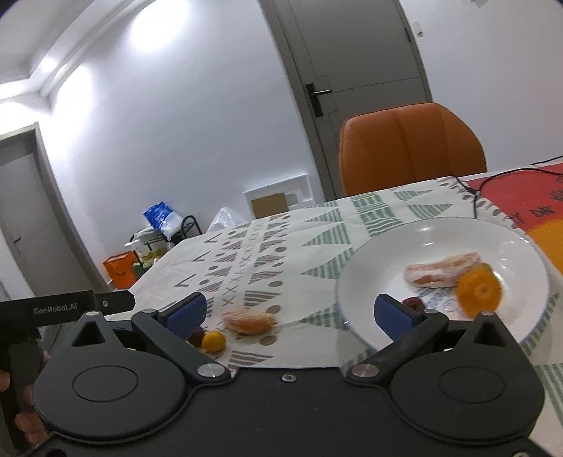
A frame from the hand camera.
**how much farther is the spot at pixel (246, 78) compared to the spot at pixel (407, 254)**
around 48.1 inches

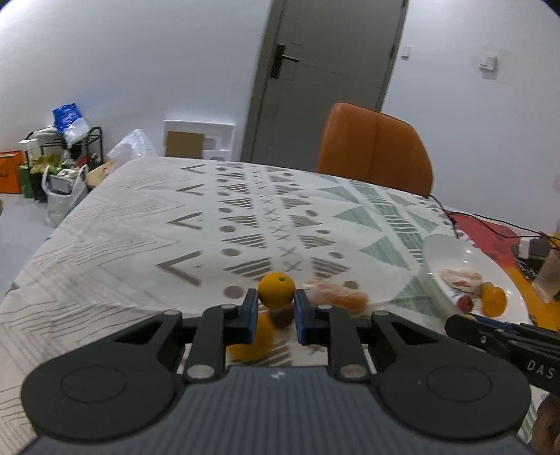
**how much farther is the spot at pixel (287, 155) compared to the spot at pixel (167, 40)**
around 22.6 inches

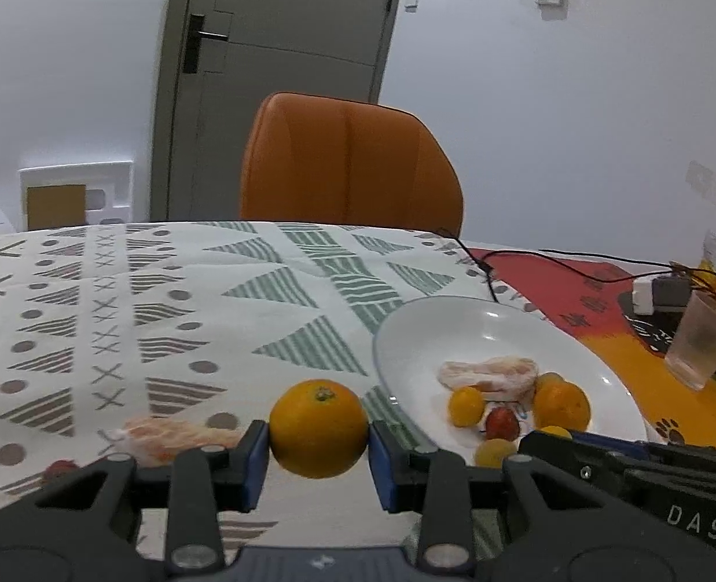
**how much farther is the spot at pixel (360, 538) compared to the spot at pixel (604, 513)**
around 4.6 inches

